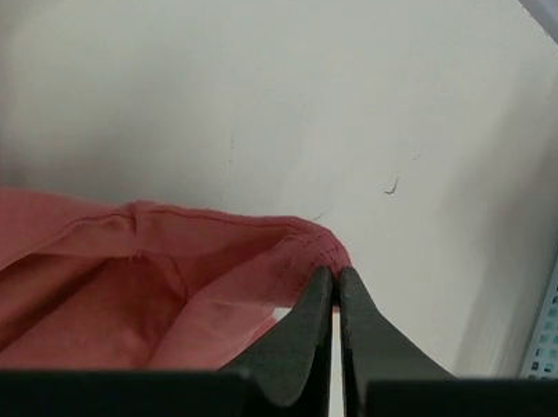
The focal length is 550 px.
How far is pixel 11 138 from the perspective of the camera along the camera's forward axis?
0.262 metres

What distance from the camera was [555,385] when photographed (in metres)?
0.031

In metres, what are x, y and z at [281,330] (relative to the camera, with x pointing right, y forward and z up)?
(0.001, 0.100, -0.022)

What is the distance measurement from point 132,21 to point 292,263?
0.183 meters

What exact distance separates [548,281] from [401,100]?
0.195m

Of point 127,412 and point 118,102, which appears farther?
point 118,102

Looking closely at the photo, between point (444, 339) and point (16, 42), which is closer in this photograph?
point (16, 42)

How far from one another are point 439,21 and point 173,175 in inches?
8.72

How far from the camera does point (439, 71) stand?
1.230 ft

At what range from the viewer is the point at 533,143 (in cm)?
41.5

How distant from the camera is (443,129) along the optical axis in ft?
1.227

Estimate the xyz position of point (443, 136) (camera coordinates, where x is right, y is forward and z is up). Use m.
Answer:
(0.116, 0.374, 0.050)

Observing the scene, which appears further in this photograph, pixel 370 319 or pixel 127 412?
pixel 370 319

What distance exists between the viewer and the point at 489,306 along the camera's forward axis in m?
0.384

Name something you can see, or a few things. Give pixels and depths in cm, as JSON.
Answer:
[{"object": "shirt", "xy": [162, 243], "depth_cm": 20.1}]

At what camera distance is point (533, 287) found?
0.406 metres

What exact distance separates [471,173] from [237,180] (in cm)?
17.9

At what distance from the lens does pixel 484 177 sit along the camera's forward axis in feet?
1.277
